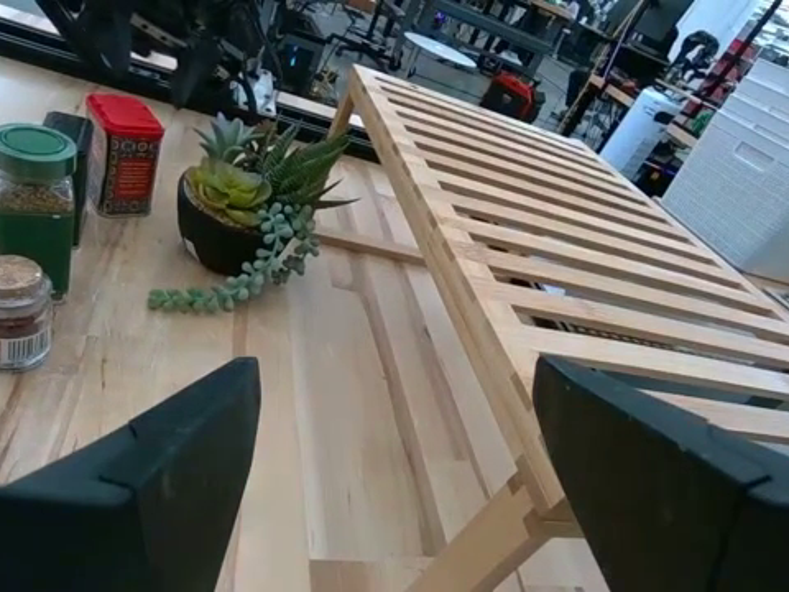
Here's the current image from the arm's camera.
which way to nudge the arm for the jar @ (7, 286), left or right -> left
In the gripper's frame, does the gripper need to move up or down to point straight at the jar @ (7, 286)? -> down
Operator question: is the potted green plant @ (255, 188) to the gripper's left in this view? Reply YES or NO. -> YES
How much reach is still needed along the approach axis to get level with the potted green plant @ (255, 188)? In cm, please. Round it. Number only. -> 31
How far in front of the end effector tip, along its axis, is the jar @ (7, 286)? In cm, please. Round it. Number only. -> 16
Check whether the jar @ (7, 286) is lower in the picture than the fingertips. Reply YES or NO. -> NO
